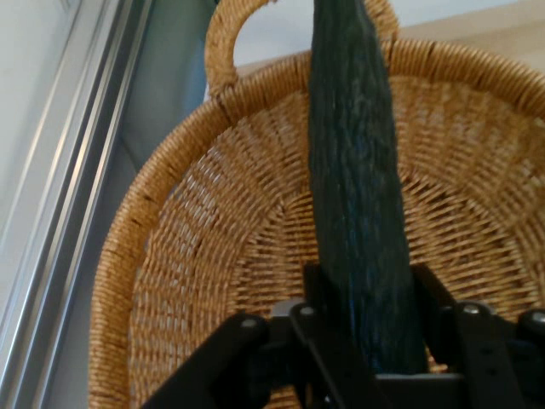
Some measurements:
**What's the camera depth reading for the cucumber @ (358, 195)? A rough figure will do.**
157 mm

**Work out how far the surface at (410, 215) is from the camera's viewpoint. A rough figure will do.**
301 mm

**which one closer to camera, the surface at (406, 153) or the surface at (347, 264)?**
the surface at (347, 264)

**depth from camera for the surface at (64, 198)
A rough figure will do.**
434 mm

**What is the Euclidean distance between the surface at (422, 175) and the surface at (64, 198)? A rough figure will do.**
293 mm

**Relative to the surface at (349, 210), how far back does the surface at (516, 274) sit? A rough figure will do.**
115 mm

